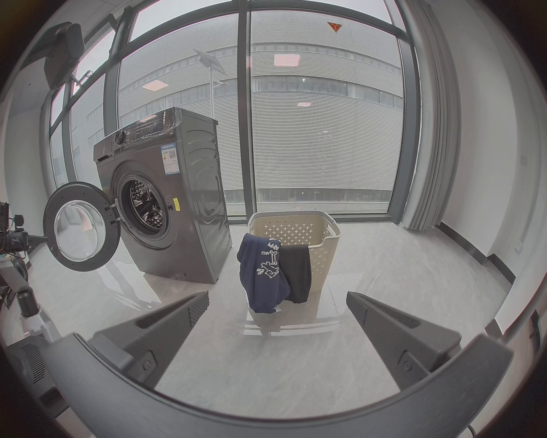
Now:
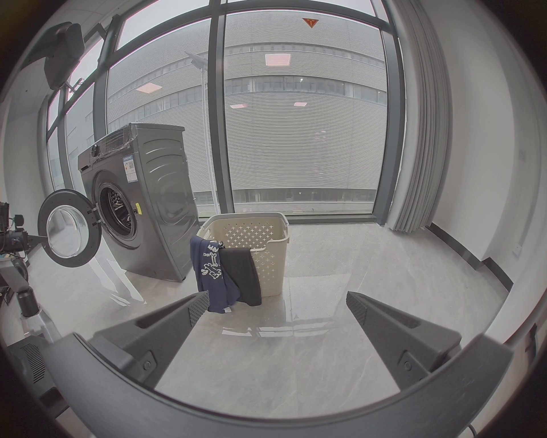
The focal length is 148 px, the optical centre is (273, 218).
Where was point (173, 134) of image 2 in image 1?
[209, 126]
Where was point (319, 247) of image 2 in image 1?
[346, 245]
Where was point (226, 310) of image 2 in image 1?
[277, 309]
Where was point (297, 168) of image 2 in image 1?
[321, 168]
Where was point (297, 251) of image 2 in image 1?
hidden
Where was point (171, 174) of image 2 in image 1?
[207, 169]
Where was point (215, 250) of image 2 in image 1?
[276, 248]
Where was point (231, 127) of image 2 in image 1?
[258, 125]
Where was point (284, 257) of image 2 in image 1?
[334, 253]
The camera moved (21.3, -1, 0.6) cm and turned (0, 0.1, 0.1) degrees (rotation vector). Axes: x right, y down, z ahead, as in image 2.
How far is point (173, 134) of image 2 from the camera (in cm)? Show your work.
Match in image 1: (209, 126)
Lens distortion: too large to triangulate
Depth by eye ≈ 63.8 cm
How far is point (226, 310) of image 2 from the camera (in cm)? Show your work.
Match in image 1: (277, 309)
Lens distortion: too large to triangulate
Depth by eye ≈ 55.1 cm
